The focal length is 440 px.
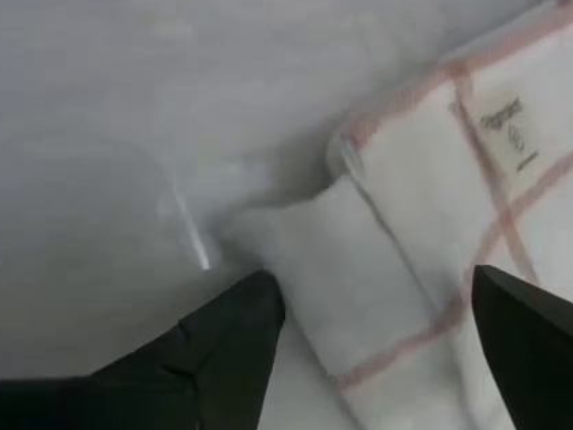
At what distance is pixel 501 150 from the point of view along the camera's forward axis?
0.424ft

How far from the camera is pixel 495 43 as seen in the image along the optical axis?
0.125m

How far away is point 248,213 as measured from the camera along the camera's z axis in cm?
10.0

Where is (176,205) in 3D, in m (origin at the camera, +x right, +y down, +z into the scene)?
(-0.025, -0.002, 0.104)

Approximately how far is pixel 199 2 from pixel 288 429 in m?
0.108

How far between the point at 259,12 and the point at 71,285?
0.078m

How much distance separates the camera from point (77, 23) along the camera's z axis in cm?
9.7

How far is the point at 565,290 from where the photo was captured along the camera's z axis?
141 mm

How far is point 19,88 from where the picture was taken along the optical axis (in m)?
0.093

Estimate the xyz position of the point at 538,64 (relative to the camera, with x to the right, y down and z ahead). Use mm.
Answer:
(79, -47, 130)

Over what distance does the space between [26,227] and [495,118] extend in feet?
0.401

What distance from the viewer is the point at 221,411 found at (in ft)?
0.221

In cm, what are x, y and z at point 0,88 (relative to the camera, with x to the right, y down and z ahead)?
(-5.6, -2.5, 9.2)

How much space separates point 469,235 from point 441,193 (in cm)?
2.0

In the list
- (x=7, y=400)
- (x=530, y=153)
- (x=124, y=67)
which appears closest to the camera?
(x=7, y=400)

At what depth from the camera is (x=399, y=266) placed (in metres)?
0.109

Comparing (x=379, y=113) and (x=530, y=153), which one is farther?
(x=530, y=153)

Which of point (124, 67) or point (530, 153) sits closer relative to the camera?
point (124, 67)

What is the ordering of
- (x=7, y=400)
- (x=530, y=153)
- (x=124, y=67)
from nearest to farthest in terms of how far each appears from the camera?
(x=7, y=400) → (x=124, y=67) → (x=530, y=153)

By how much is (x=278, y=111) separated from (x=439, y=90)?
43 millimetres

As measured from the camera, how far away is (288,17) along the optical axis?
0.384ft

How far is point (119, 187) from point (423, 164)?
7.3 cm

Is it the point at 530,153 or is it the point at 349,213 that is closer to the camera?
the point at 349,213
